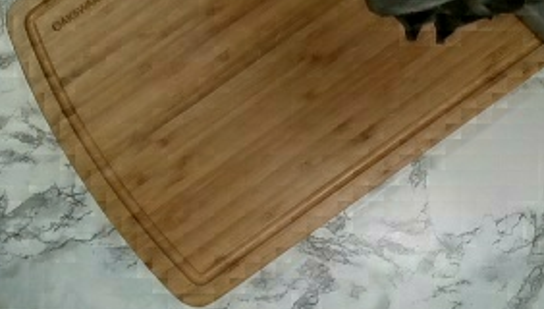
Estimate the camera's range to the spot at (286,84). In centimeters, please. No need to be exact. ~47 centimeters
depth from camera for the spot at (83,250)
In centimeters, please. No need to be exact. ~50 centimeters
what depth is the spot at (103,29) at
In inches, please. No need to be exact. ~20 inches
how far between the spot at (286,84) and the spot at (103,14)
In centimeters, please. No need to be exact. ~17 centimeters
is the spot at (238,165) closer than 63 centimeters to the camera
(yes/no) yes
